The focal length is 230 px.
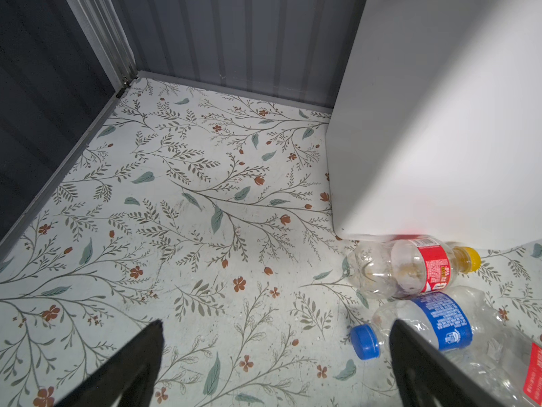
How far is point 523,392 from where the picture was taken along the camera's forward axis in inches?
8.49

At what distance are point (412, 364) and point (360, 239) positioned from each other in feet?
0.839

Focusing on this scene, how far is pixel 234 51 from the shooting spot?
0.434 m

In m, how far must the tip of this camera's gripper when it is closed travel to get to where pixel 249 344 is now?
0.193

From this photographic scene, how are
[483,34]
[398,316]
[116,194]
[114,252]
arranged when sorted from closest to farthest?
[483,34]
[398,316]
[114,252]
[116,194]

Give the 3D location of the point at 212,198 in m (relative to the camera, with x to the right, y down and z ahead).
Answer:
(-0.087, -0.006, 0.341)

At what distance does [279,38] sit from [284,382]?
18.71 inches

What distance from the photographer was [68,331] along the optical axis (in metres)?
0.252

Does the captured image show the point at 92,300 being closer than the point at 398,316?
No

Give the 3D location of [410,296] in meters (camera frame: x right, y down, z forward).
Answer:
(0.167, 0.104, 0.271)

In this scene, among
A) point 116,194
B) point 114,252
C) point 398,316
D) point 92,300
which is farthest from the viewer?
point 116,194

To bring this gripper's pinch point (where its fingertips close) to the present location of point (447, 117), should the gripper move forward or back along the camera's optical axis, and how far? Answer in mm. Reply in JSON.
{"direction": "forward", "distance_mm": 47}

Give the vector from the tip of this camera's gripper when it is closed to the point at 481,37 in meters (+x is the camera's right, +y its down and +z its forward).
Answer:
(0.101, -0.126, 0.015)

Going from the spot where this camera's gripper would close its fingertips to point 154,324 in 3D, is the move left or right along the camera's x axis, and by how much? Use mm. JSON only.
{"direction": "left", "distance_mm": 48}

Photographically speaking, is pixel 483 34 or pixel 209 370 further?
pixel 209 370

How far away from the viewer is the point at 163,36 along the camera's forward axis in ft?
1.428

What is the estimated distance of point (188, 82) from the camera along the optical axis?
47.5 centimetres

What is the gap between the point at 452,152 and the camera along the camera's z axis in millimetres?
165

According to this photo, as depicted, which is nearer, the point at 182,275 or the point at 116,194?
the point at 182,275

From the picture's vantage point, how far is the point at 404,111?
0.165 meters

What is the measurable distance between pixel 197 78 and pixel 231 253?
1.253 feet

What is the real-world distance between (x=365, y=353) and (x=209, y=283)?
18.9 centimetres

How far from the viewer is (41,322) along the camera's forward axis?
0.255m

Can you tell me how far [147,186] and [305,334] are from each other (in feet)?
0.954

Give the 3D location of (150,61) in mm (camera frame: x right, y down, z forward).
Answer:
(-253, -278, 483)

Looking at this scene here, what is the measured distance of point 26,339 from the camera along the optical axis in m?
0.248

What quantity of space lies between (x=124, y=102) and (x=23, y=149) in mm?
159
